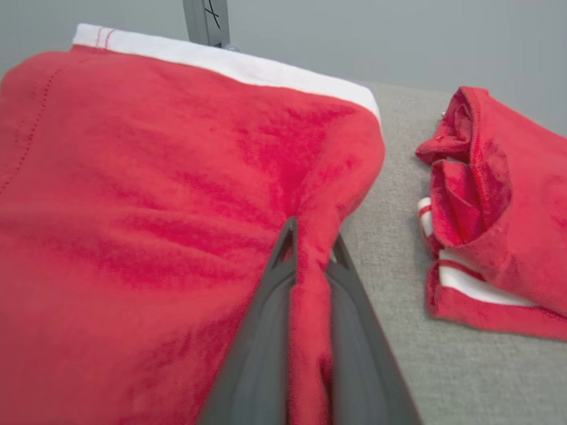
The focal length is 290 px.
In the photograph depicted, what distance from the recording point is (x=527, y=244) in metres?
0.111

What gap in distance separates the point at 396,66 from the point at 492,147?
1.739 feet

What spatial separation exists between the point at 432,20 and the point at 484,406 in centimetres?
64.0

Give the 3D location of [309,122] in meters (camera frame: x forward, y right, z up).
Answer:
(0.154, 0.014, 0.048)

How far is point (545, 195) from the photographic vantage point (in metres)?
0.132

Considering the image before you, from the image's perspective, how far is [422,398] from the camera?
100 millimetres

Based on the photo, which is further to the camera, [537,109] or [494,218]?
[537,109]

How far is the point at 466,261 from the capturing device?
0.381ft

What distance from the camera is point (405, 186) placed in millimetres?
175

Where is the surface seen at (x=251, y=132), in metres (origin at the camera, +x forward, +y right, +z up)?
(0.155, -0.016, 0.042)

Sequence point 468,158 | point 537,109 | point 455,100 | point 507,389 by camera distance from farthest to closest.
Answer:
point 537,109 → point 455,100 → point 468,158 → point 507,389

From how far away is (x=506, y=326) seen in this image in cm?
11.5

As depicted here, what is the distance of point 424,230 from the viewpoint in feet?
0.460

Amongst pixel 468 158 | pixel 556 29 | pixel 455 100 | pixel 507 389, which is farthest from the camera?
pixel 556 29

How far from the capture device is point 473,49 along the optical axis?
54.7 cm

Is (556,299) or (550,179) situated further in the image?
(550,179)

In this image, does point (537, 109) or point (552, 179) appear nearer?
point (552, 179)

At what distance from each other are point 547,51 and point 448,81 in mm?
193

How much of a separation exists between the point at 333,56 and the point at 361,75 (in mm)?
69

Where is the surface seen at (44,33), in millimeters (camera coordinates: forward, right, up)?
(614, -472, 353)

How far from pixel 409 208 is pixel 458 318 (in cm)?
6.9

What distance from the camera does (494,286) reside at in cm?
12.0

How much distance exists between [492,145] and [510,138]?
0.089ft
